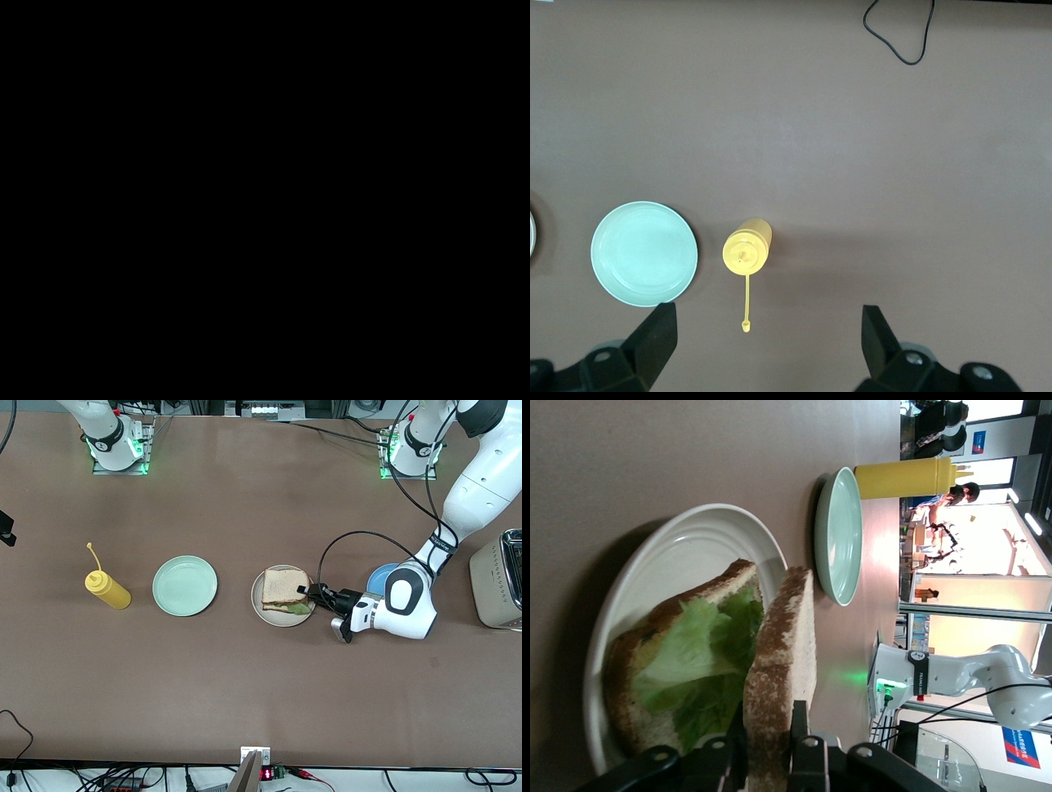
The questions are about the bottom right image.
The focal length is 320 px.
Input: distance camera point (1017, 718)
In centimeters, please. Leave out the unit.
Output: 77.3
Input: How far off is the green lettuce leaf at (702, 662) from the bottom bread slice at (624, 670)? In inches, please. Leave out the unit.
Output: 1.7
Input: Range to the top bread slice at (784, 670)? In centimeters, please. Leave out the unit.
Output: 13.1
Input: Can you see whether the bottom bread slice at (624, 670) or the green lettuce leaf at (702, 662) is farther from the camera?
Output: green lettuce leaf
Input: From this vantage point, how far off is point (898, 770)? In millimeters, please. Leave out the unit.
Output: 99
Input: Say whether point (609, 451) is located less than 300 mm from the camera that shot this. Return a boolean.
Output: True
